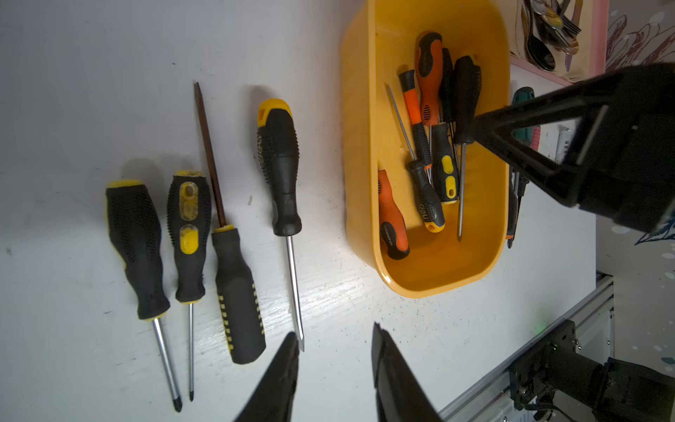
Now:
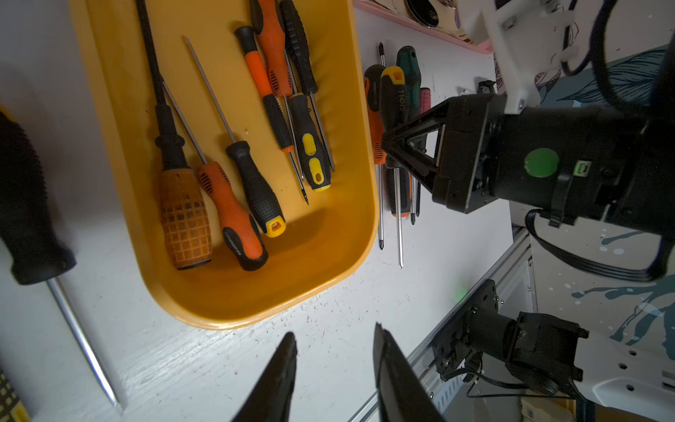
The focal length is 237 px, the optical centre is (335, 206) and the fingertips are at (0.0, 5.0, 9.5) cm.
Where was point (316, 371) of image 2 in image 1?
[417, 361]
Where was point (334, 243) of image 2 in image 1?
[458, 250]
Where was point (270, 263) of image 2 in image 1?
[408, 257]
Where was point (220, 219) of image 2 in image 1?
[380, 215]
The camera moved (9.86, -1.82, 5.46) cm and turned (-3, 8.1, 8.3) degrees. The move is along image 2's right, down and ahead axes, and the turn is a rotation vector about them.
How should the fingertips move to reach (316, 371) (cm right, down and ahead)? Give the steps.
In image 1: (417, 361)
Lens distortion: small
Corrected for the turn = (417, 361) rotated by (3, -8.1, -8.3) degrees = (398, 328)
Parallax in x = 398 - 316 = 82 px
Pixels from centre = 398 - 335 = 63 px
Depth = (focal length · move right - pixels from centre · move ahead) / parallax = (237 · 9.86 - 63 · 5.46) / 82 = (2336.82 - 343.98) / 82 = 1992.84 / 82 = 24.3 cm
Right of the camera ≈ -2.0 cm
Down from the camera ≈ 15.8 cm
Offset = (right, down, depth) - fingertips = (-2.0, 15.8, 24.3) - (0.0, 5.0, 9.5) = (-2.0, 10.8, 14.8) cm
If I closed now, would that point be between the fingertips? no
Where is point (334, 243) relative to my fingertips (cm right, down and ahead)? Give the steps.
In image 1: (458, 250)
Lens distortion: small
Corrected for the turn = (458, 250) rotated by (3, -8.1, -8.3) degrees = (421, 220)
Parallax in x = 421 - 334 = 87 px
Pixels from centre = 421 - 335 = 86 px
Depth = (focal length · move right - pixels from centre · move ahead) / parallax = (237 · 9.86 - 86 · 5.46) / 87 = (2336.82 - 469.56) / 87 = 1867.26 / 87 = 21.5 cm
Right of the camera ≈ -0.1 cm
Down from the camera ≈ 3.1 cm
Offset = (right, down, depth) - fingertips = (-0.1, 3.1, 21.5) - (0.0, 5.0, 9.5) = (-0.1, -1.9, 12.0) cm
If I closed now, would that point be between the fingertips? no
